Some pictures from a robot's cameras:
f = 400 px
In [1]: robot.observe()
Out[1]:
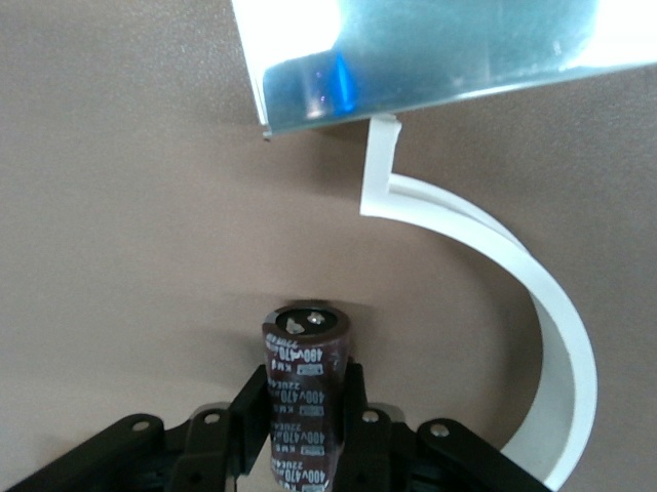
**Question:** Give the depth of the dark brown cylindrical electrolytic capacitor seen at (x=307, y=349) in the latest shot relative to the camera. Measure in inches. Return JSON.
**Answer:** {"result_in": 4.8}

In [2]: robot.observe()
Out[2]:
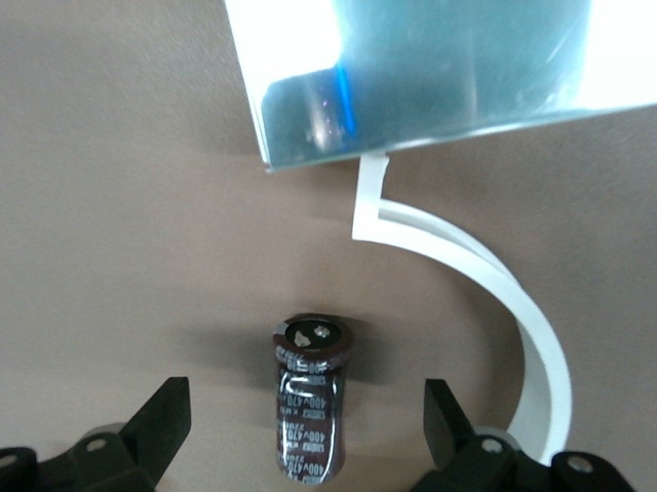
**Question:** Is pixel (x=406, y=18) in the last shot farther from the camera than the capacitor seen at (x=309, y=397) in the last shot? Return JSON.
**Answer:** {"result": false}

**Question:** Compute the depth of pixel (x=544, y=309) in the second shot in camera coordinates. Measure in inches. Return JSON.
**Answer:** {"result_in": 6.0}

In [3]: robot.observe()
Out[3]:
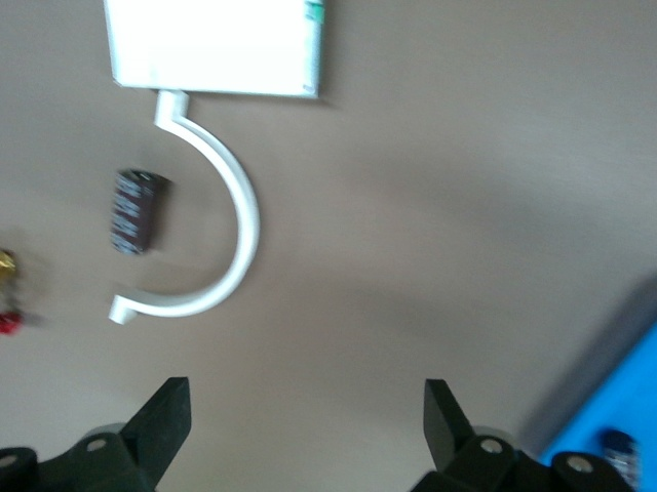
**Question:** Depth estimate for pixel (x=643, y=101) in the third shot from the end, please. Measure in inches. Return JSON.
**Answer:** {"result_in": 4.6}

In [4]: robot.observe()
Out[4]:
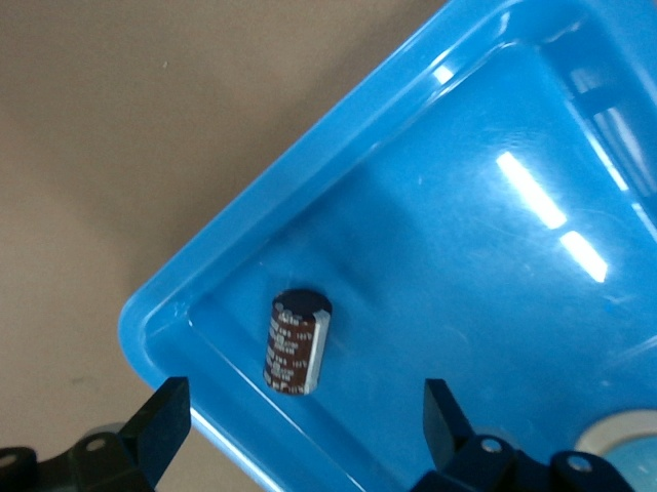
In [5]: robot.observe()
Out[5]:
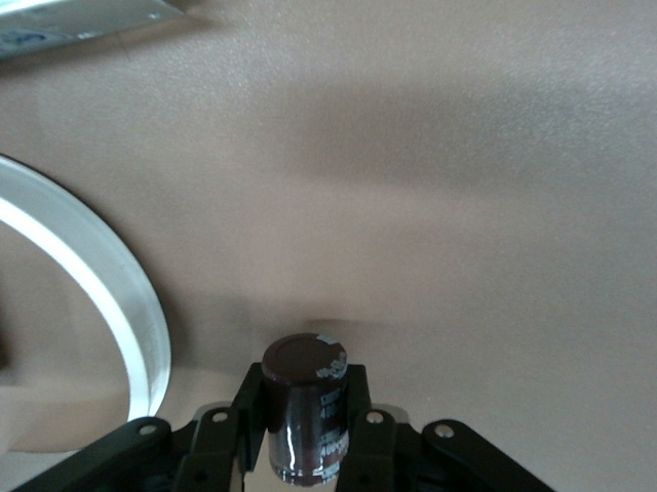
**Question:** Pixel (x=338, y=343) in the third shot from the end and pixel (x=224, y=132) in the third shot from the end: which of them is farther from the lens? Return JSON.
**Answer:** {"result": "pixel (x=338, y=343) in the third shot from the end"}

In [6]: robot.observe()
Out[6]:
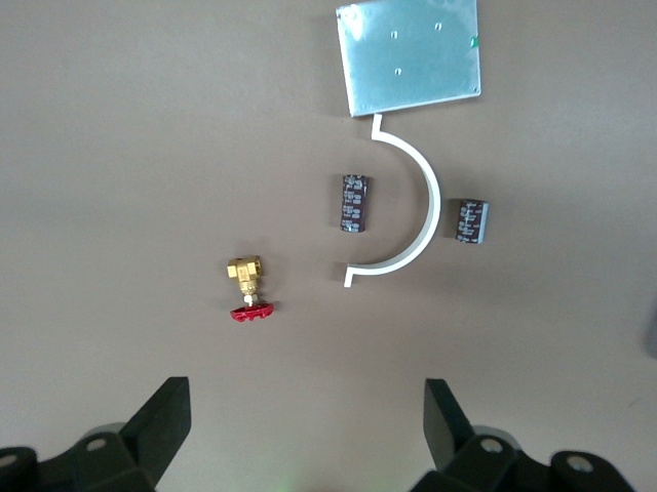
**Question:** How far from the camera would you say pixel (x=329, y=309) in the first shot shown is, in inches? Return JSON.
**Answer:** {"result_in": 5.6}

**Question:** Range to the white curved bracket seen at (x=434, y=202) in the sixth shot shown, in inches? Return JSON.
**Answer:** {"result_in": 17.3}

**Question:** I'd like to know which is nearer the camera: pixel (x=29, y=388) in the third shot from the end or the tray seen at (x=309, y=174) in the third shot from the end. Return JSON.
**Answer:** {"result": "tray seen at (x=309, y=174) in the third shot from the end"}

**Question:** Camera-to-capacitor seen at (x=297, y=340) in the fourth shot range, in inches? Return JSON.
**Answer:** {"result_in": 7.3}

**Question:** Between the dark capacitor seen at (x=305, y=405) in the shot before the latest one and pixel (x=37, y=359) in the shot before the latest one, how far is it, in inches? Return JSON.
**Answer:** {"result_in": 5.4}

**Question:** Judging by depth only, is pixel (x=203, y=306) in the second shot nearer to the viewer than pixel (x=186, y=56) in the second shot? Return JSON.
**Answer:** {"result": false}

